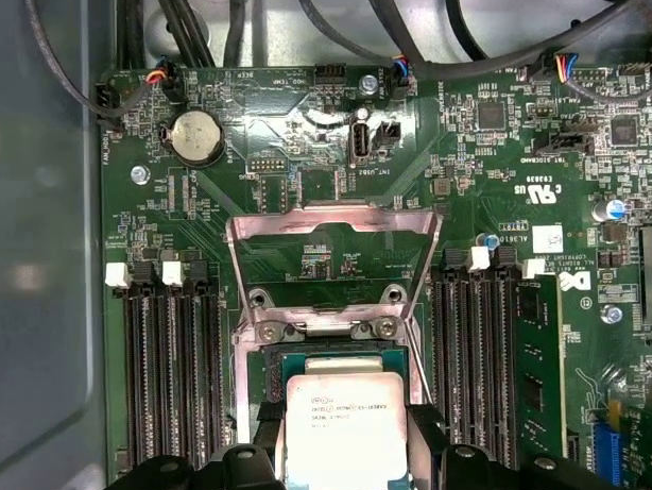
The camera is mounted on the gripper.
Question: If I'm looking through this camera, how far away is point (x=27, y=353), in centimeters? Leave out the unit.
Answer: 12.5

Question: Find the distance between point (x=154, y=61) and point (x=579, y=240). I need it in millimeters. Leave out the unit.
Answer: 202

